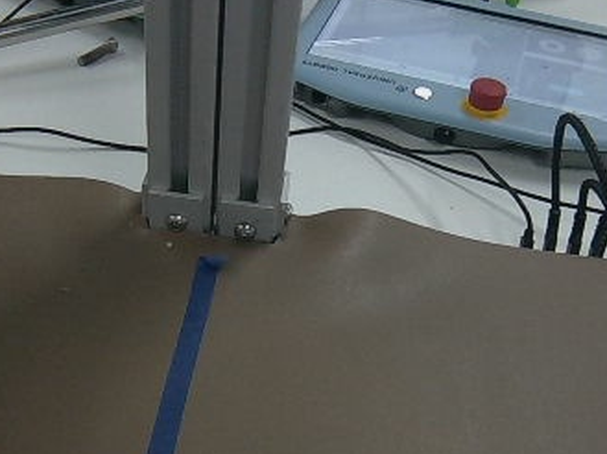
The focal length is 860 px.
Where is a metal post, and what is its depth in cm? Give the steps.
Position in the image: (216, 47)
Opposite edges: (146, 51), (294, 51)
Apparent size = 294 - 146 = 148 px
True size ~ 6.1 cm
Depth = focal length * true size / apparent size = 860 * 6.1 / 148 = 35.4 cm
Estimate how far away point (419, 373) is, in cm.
37.7
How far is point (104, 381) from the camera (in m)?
0.351
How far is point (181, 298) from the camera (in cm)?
39.0
